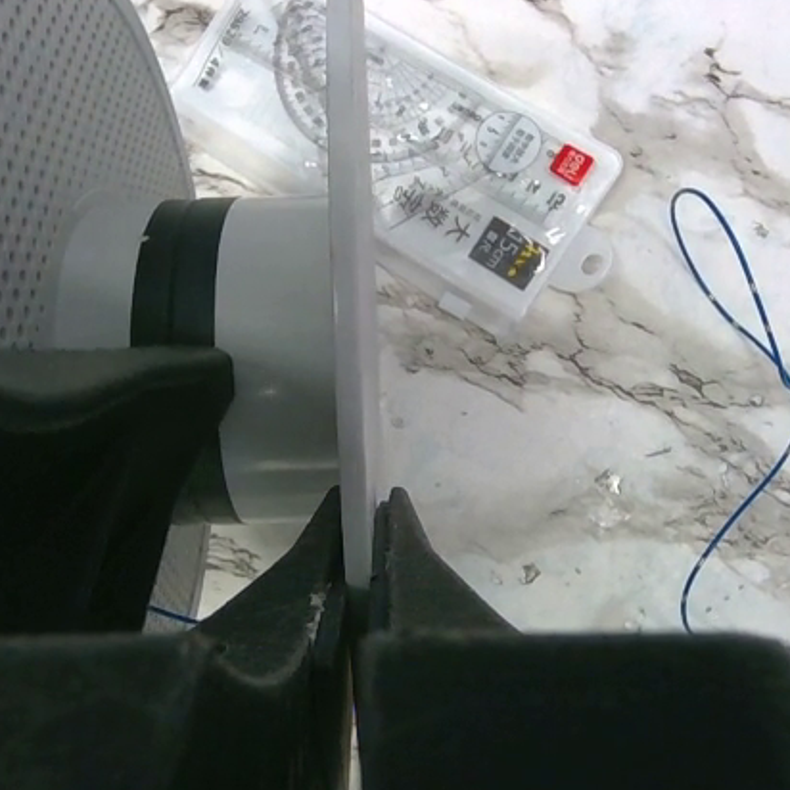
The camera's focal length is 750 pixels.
[request] On which side, left or right, of the fingers is the white perforated plastic spool at (8,108)? Format: JSON
[reply] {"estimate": "left"}
[request] What is the distance between the camera and the white perforated plastic spool at (8,108)? [inches] Round it. Format: JSON
[reply] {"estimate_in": 5}
